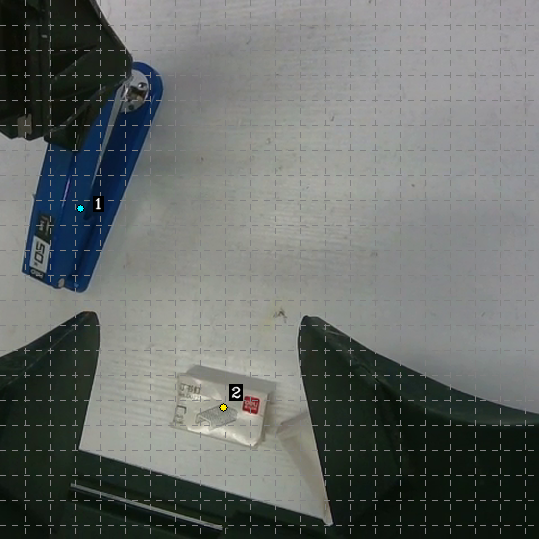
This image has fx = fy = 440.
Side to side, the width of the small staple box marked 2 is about 4.9 cm.
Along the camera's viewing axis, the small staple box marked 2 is 24.0 cm out.
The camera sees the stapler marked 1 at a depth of 26.1 cm.
